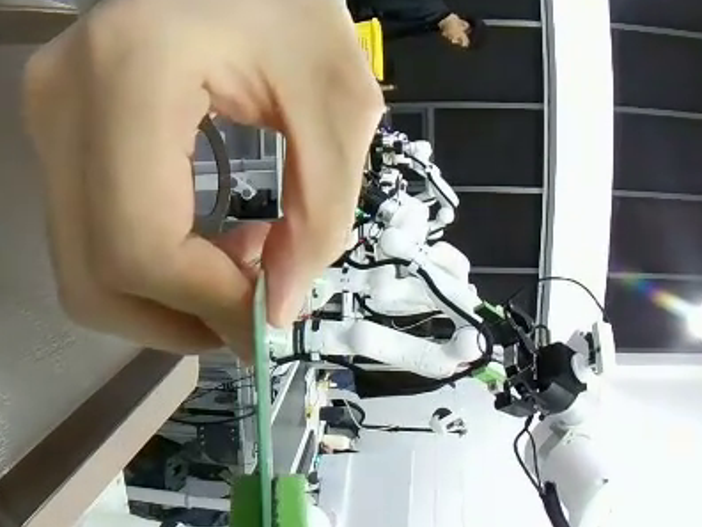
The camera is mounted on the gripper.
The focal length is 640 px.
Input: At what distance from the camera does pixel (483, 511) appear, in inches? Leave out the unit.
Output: 143.4
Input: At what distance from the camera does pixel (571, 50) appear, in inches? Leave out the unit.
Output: 201.8
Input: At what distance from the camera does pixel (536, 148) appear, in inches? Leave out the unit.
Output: 215.5
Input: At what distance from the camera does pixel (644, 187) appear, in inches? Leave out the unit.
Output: 207.5
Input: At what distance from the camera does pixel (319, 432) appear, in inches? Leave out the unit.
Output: 112.0
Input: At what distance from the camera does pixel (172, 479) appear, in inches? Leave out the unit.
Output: 98.0
